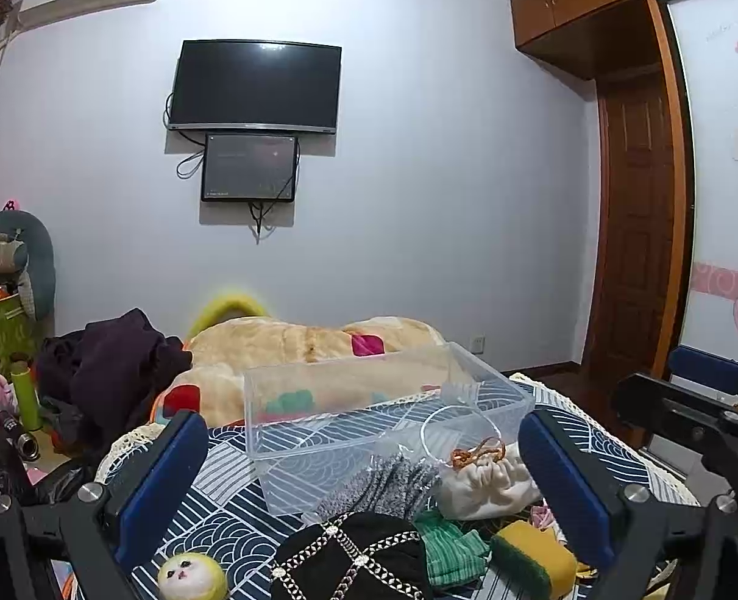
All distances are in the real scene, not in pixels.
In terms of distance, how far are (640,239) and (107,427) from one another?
8.256ft

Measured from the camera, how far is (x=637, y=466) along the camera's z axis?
29.0cm

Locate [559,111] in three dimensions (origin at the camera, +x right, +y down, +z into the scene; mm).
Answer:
(1223, -1208, 1958)

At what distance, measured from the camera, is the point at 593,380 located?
214.9 cm

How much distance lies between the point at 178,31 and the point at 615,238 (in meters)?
2.694

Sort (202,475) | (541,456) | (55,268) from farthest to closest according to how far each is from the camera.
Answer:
(55,268)
(202,475)
(541,456)

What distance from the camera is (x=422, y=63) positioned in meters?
1.638

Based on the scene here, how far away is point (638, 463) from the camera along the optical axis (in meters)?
0.295

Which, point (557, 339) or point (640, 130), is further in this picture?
point (557, 339)

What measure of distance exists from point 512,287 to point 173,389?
6.145 feet

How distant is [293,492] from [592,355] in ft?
8.134

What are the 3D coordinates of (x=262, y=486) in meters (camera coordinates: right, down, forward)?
(-0.084, 0.148, 0.262)

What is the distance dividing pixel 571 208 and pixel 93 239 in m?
2.667

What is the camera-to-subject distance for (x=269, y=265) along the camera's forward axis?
1.620 metres

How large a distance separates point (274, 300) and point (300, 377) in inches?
50.93

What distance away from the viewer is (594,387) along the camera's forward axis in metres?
2.063

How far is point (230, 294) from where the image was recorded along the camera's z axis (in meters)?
1.587

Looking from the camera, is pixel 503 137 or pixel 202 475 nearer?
pixel 202 475

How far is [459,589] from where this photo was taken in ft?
0.649

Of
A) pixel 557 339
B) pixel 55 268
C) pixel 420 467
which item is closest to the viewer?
pixel 420 467

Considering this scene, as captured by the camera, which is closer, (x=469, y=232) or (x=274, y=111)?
(x=274, y=111)

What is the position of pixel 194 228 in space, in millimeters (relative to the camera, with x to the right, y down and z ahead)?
(-757, -313, 1481)

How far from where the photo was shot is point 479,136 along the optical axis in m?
1.812
